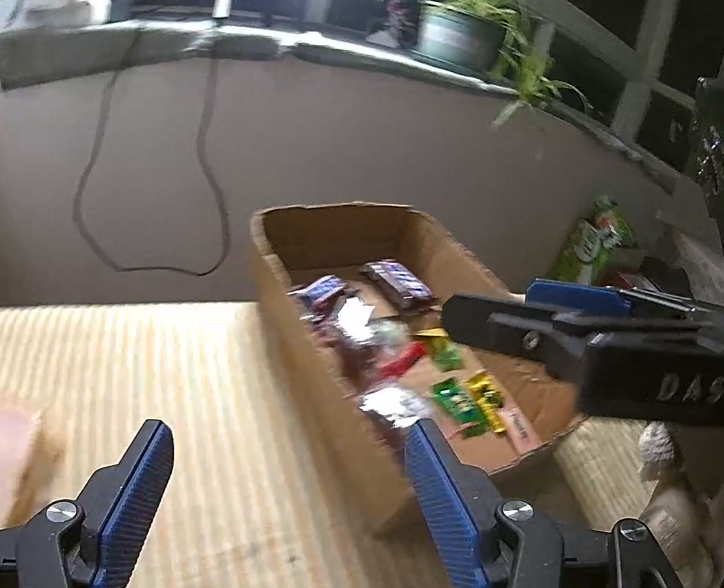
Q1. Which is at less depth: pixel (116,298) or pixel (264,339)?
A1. pixel (264,339)

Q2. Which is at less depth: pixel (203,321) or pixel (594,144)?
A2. pixel (203,321)

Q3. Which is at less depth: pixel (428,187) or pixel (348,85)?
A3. pixel (348,85)

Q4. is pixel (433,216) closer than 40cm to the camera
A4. no

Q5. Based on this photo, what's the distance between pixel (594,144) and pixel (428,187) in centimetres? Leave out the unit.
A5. 41.7

